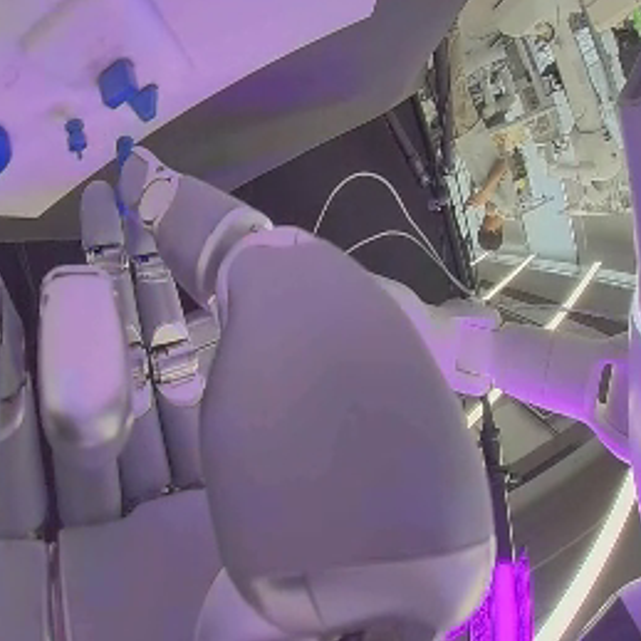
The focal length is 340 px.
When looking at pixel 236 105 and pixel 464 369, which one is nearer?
pixel 236 105

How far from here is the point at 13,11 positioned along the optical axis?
77 mm

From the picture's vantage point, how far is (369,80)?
0.438 metres

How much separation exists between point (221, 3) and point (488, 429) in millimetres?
730

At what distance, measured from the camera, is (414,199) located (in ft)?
2.485

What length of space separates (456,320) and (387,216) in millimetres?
329

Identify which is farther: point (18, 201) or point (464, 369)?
point (464, 369)

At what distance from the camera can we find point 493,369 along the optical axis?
1.606 ft

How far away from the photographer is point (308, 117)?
1.555ft

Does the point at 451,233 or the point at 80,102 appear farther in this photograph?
the point at 451,233

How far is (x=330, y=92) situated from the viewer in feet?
1.371

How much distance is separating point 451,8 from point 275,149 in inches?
13.40

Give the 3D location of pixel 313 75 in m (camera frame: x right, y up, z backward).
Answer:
(0.001, 0.216, -0.336)

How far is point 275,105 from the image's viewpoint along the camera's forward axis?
37.2cm

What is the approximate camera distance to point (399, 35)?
338 millimetres

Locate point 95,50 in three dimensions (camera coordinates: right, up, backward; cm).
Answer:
(-11.8, 12.2, -13.2)

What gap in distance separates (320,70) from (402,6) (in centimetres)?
10.6
